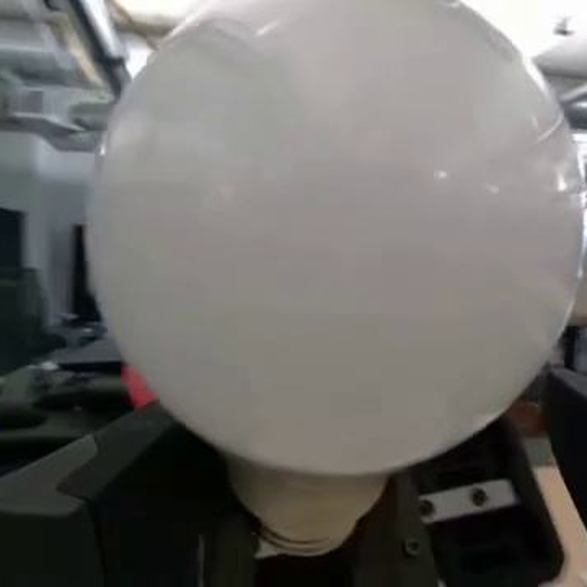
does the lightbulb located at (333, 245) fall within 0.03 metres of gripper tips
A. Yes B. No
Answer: B. No
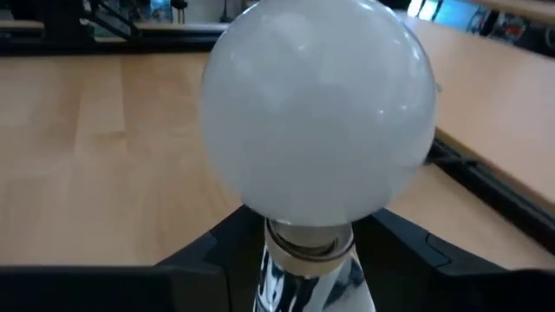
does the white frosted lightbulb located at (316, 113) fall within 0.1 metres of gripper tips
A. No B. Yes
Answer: B. Yes
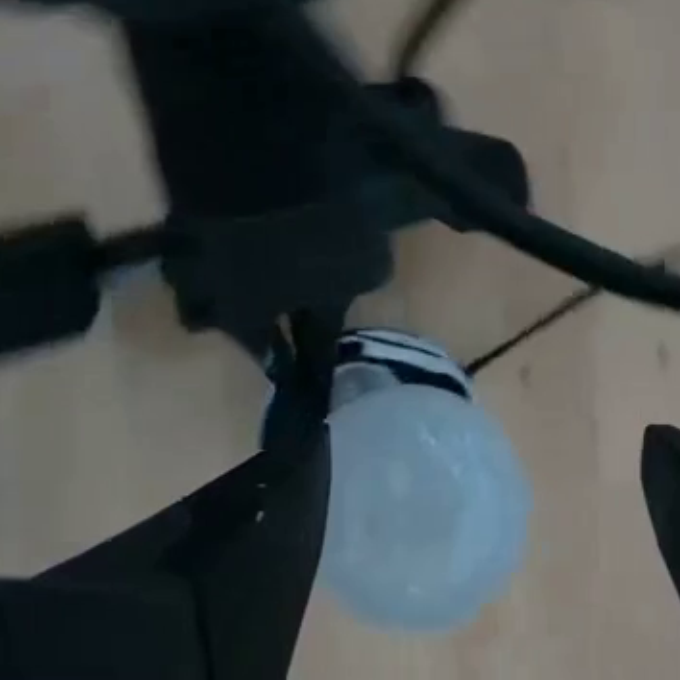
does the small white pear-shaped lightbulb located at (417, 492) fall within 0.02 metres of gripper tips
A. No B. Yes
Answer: A. No
